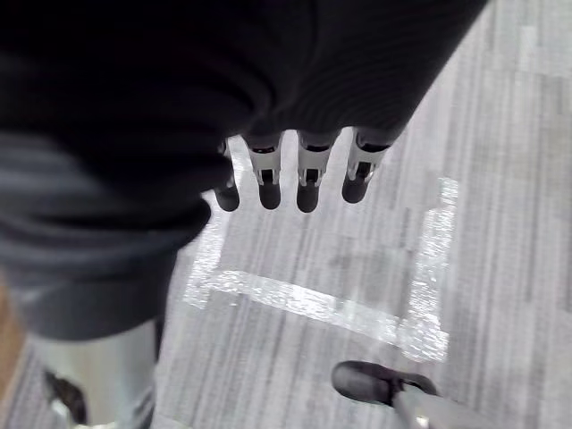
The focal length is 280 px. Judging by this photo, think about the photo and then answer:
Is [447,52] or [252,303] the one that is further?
[252,303]

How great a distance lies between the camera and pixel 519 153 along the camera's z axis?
0.573 meters

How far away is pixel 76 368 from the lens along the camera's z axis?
0.069m

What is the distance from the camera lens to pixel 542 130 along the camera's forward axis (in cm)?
57.1

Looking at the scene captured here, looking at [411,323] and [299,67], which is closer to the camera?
[299,67]

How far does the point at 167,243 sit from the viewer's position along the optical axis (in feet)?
0.208

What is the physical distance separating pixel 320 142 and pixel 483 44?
769 mm

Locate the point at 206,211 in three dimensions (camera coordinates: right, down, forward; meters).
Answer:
(-0.016, -0.004, 0.071)

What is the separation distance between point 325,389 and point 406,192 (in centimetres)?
43.5

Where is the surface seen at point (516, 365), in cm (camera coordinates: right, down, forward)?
(44.6, 25.0, 51.2)

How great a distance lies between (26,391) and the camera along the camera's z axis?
620 millimetres

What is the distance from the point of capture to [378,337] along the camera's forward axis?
56.6 cm

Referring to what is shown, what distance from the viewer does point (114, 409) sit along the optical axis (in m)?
0.079

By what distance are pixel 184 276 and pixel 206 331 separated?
13.4 centimetres

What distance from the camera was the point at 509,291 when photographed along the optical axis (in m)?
0.533

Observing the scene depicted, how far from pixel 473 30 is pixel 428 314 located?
24.90 inches

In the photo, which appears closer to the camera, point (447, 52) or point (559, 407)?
point (447, 52)

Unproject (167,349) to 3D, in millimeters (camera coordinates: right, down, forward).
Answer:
(-239, 276, 649)

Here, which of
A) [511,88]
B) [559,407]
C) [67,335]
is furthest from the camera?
[511,88]

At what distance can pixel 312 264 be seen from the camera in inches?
24.31

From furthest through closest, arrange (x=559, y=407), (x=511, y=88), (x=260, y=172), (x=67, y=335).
(x=511, y=88), (x=559, y=407), (x=260, y=172), (x=67, y=335)

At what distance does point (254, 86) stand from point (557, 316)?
71.6 centimetres

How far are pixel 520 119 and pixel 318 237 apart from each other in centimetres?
48.2
